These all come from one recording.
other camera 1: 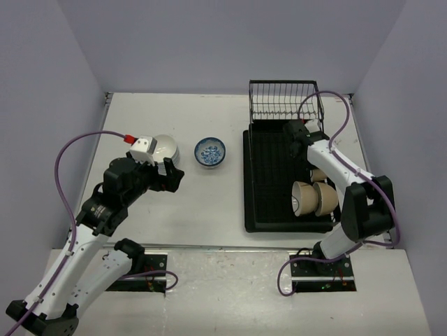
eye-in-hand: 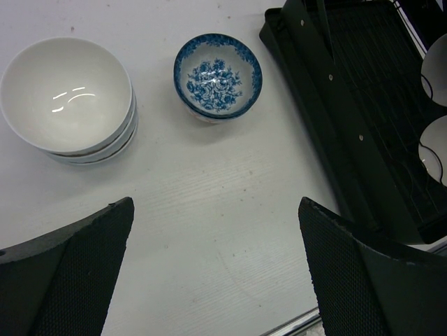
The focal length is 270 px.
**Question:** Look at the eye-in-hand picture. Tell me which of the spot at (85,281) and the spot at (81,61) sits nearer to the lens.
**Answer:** the spot at (85,281)

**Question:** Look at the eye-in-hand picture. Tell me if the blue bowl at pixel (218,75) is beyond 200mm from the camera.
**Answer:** yes

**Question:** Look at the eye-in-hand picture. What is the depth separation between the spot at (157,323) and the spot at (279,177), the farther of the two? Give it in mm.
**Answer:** 93mm

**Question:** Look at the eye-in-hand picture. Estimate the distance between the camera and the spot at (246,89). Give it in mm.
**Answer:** 386mm

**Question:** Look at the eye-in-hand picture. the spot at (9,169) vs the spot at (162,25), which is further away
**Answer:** the spot at (162,25)

